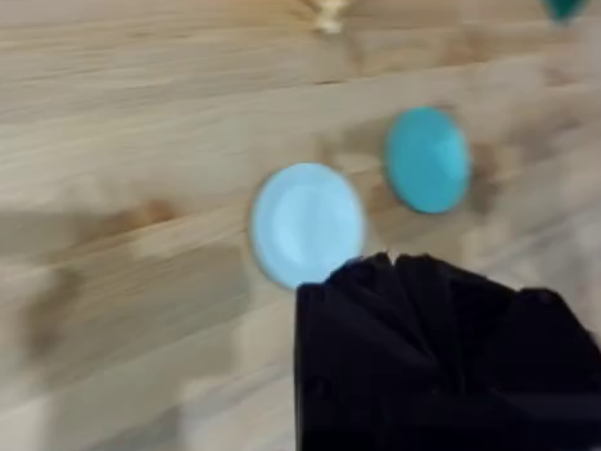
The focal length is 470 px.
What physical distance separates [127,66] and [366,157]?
0.24m

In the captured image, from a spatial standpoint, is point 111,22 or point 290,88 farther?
point 290,88

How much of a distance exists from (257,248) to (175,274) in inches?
2.84

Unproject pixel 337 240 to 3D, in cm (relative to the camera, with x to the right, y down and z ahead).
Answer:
(3.4, 1.4, 43.8)

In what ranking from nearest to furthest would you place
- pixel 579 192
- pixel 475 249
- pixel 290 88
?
pixel 290 88 < pixel 475 249 < pixel 579 192

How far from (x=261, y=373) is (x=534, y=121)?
18.91 inches

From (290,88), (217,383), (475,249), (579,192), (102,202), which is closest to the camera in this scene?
(102,202)

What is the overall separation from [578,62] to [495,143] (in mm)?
232

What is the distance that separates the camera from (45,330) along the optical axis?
31.2 cm

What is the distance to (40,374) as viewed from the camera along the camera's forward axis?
0.31 metres

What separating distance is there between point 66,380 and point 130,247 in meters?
0.10

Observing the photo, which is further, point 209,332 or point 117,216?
point 209,332

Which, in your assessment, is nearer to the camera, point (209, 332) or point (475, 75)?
point (209, 332)

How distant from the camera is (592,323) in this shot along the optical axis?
2.168ft

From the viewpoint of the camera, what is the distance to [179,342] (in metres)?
0.36

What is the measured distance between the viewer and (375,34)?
19.24 inches

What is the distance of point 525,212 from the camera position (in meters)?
0.60

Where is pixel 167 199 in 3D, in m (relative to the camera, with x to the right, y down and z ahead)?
(-0.104, -0.020, 0.364)

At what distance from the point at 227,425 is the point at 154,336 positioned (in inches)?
3.81

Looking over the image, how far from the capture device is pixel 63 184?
0.33 meters

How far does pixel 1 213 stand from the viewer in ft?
1.00

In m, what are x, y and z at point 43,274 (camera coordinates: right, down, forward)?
(-0.177, 0.033, 0.315)

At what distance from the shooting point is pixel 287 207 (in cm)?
41.4
